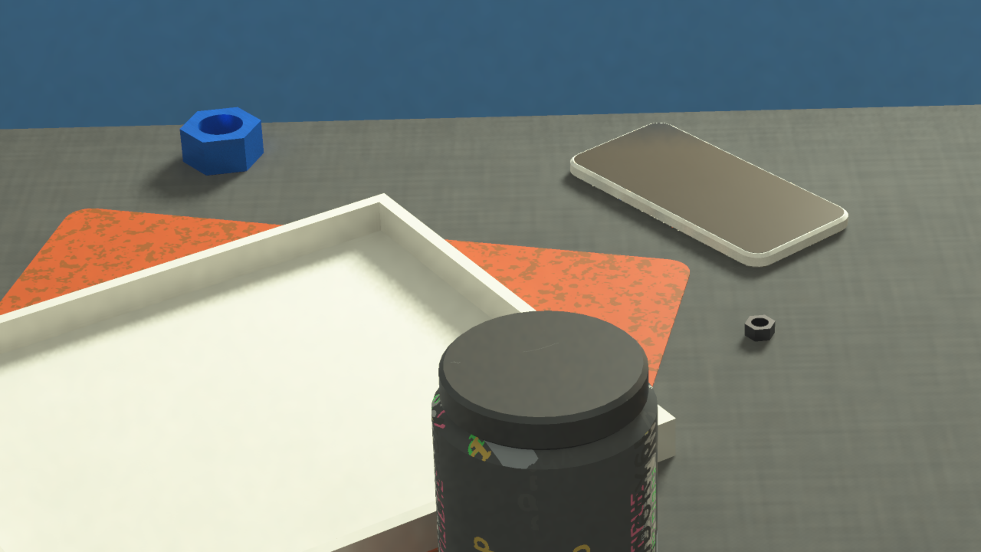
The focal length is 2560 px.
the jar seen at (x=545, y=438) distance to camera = 96.0 cm
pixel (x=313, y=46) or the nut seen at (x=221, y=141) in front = the nut seen at (x=221, y=141)
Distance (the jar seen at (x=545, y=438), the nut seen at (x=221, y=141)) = 46.7 cm
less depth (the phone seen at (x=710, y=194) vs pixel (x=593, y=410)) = pixel (x=593, y=410)
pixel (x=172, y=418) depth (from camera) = 117.3 cm
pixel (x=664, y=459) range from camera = 113.7 cm
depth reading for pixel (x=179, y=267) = 126.2 cm
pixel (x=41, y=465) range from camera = 114.3 cm
